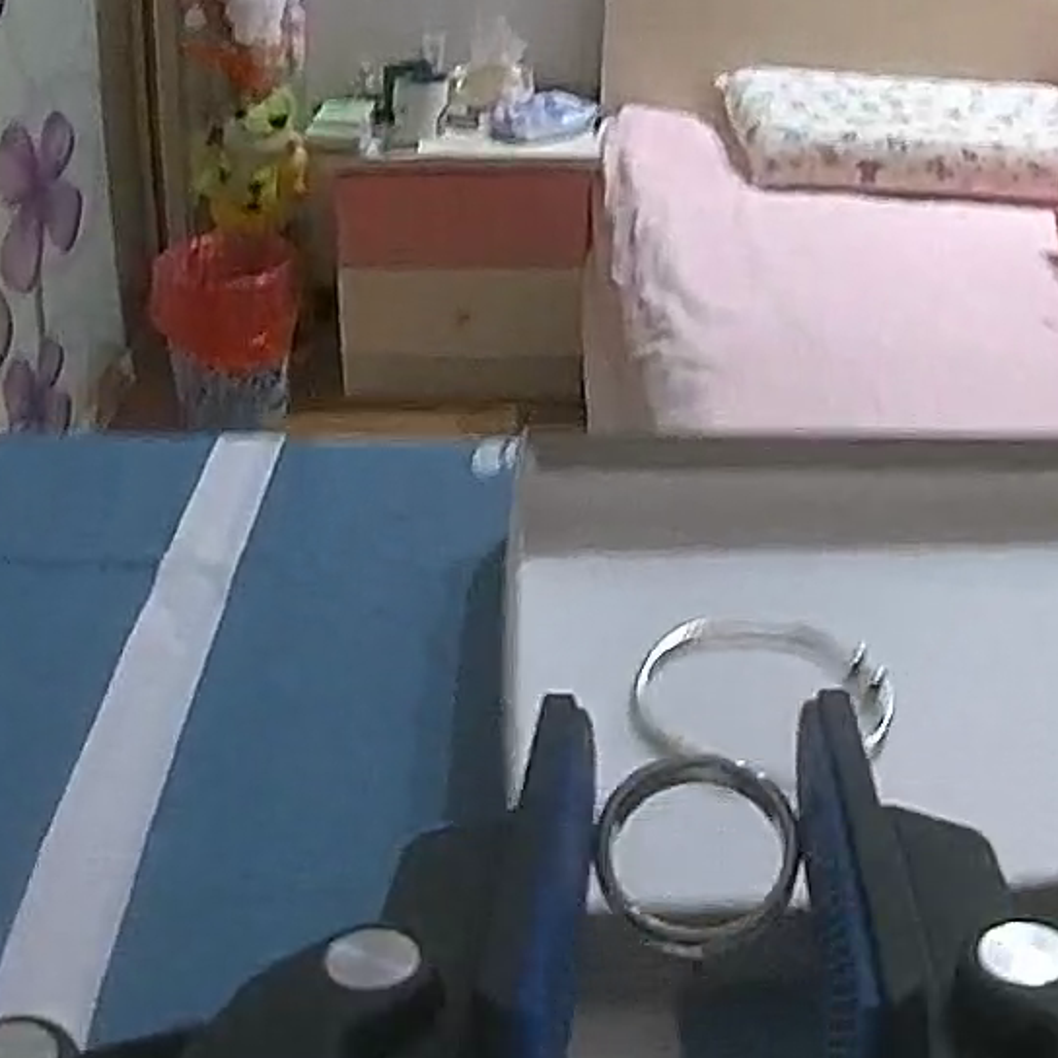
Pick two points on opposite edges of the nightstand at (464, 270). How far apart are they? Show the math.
Real span: about 46.6 cm
Opposite edges: (464, 135), (464, 399)
Span in pixels = 399 - 135 = 264 px
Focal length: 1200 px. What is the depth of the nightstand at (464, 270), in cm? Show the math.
Distance from the camera = focal length * real span / span in pixels = 1200 * 46.6 / 264 = 211.8 cm
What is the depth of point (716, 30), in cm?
212.5
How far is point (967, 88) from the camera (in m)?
2.103
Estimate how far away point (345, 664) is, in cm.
34.1
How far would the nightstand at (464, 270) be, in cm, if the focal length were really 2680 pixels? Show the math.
Distance from the camera = focal length * real span / span in pixels = 2680 * 46.6 / 264 = 473.1 cm
